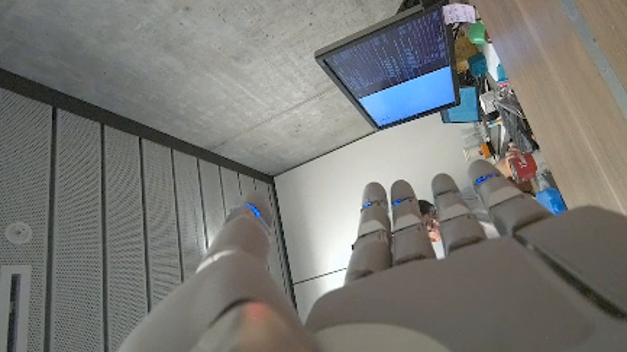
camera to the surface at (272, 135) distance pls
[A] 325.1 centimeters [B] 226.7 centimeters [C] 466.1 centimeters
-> B
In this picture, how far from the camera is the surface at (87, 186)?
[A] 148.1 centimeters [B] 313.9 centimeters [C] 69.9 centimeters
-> A
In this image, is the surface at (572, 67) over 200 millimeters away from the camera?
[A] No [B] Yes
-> B
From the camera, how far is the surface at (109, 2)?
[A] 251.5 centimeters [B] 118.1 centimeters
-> B
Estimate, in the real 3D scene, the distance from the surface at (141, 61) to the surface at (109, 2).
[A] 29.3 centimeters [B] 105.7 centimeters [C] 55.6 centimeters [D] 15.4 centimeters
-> A
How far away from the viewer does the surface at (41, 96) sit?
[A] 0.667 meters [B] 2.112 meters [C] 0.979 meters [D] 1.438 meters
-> D
